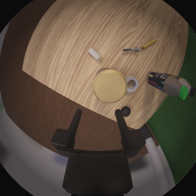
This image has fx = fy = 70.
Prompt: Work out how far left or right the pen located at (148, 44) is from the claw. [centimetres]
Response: right by 17.2 centimetres

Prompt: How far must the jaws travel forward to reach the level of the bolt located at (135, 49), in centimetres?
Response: 10.5 centimetres

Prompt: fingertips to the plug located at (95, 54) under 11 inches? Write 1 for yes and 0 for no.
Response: 1

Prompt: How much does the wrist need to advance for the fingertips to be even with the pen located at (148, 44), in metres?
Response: 0.108 metres

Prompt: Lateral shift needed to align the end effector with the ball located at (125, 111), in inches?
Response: right by 3.7 inches

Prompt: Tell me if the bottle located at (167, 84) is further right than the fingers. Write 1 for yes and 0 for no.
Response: 1

